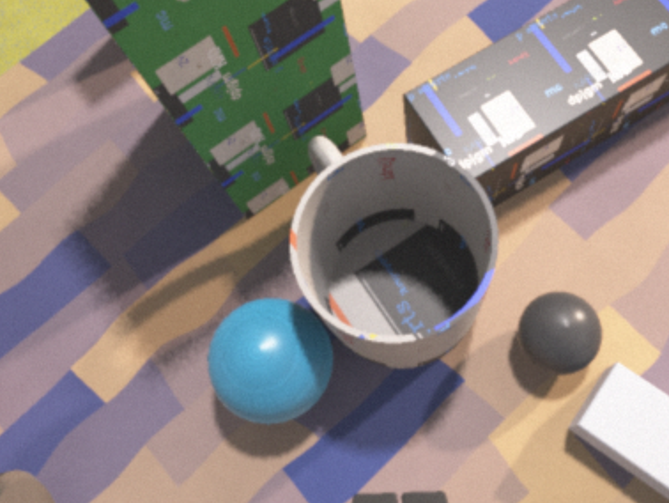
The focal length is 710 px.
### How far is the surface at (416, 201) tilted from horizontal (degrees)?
88°

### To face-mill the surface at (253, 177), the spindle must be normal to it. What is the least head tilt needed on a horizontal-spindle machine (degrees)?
0°

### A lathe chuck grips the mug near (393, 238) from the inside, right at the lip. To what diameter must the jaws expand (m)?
0.079 m

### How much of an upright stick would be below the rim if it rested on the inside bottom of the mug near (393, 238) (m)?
0.084 m

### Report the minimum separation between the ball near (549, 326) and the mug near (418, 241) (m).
0.020 m

